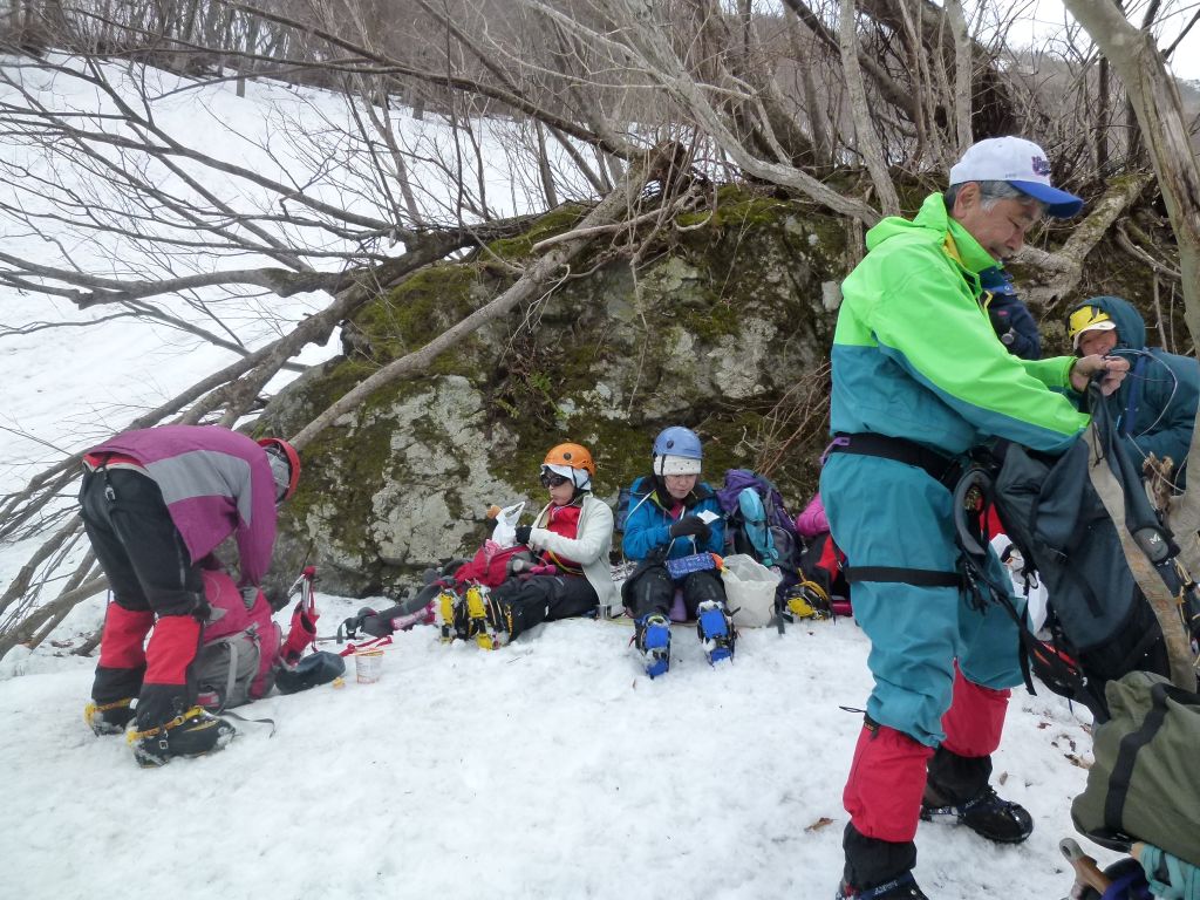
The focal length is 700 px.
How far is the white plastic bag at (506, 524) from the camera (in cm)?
516.8
